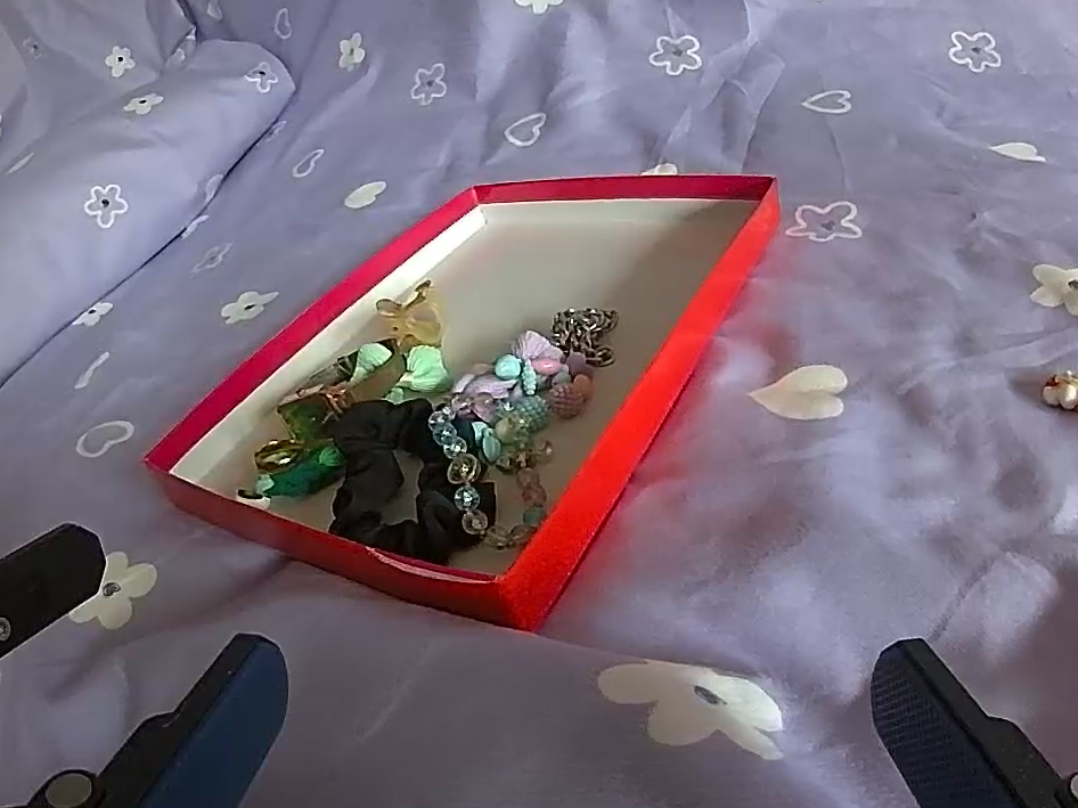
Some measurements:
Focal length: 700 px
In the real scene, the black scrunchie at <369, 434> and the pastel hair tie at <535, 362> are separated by 7.2 centimetres, point to point.
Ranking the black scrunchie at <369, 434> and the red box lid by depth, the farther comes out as the black scrunchie.
